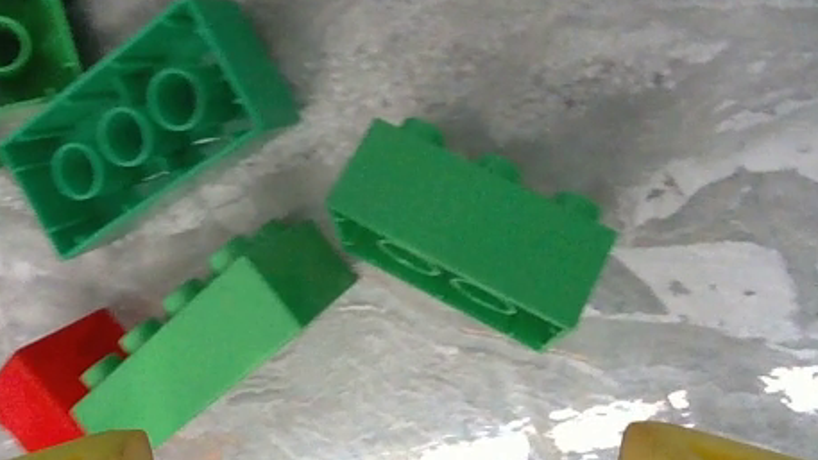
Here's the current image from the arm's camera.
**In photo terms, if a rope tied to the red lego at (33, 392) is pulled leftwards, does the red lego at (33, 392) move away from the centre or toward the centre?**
away from the centre

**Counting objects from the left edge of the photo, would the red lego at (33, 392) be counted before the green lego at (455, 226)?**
yes

